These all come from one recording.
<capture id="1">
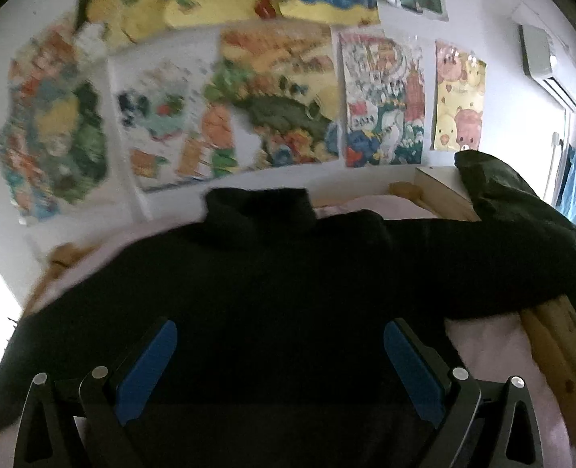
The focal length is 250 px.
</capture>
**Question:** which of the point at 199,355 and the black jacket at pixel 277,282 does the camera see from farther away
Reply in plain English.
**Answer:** My answer is the black jacket at pixel 277,282.

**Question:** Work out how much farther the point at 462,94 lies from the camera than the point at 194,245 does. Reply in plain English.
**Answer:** About 4.2 inches.

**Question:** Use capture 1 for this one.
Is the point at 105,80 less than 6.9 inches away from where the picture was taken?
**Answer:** no

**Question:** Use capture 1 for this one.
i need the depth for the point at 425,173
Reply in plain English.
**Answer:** About 23.4 inches from the camera.

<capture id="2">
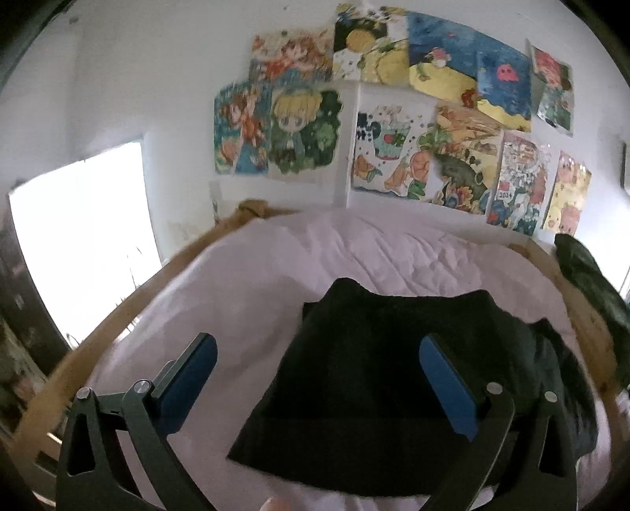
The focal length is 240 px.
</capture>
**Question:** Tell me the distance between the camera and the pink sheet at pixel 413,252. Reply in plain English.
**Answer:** 25.6 inches from the camera.

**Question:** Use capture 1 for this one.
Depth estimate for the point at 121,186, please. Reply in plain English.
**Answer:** I'd say 21.0 inches.

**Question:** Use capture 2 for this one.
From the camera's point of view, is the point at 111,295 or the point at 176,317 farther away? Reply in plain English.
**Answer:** The point at 111,295 is farther.

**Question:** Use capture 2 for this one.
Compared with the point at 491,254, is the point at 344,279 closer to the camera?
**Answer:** yes

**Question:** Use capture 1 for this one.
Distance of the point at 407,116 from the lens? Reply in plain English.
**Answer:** The point at 407,116 sits about 22.9 inches away.

